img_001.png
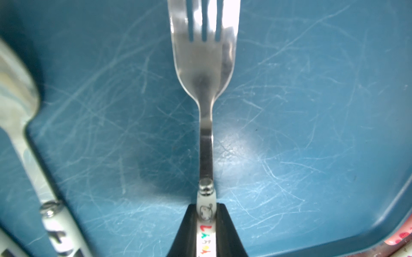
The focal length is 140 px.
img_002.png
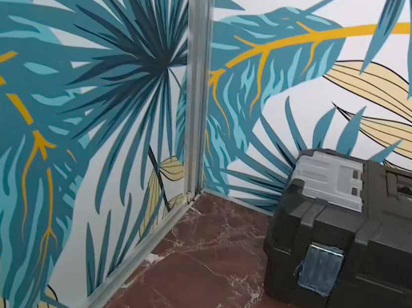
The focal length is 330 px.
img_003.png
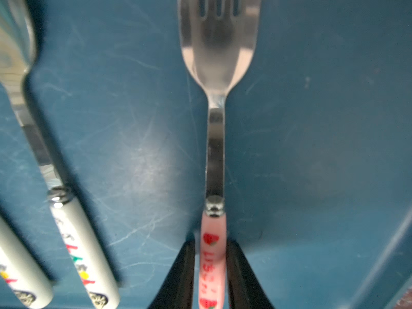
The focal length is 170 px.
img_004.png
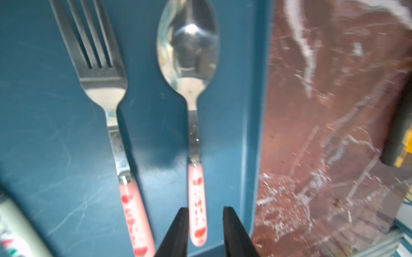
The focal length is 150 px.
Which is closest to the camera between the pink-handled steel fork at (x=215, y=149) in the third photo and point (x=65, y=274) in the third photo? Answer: The pink-handled steel fork at (x=215, y=149) in the third photo
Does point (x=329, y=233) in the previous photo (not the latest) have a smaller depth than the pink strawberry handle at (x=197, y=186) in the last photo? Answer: Yes
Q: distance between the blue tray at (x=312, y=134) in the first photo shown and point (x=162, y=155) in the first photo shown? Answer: About 9.8 centimeters
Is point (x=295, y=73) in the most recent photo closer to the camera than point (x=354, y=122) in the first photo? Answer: No
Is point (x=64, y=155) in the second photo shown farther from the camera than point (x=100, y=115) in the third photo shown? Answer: Yes
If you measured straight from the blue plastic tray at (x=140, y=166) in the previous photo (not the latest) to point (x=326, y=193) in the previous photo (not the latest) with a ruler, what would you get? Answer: About 8.5 centimeters
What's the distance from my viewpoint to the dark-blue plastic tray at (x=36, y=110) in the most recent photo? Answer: About 8.2 centimeters
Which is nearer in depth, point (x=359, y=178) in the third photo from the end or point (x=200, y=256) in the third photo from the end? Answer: Point (x=359, y=178) in the third photo from the end
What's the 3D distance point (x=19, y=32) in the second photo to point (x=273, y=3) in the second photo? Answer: About 37.8 centimeters
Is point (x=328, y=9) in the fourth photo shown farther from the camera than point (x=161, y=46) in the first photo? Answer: Yes
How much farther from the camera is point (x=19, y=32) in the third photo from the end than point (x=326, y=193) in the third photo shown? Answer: 26.0 centimeters
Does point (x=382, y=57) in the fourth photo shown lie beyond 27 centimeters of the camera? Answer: No
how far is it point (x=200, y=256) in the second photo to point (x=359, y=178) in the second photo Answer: About 29.1 centimeters
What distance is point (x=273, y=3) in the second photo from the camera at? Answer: About 55.8 centimeters
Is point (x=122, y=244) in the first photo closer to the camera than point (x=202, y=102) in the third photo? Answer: No
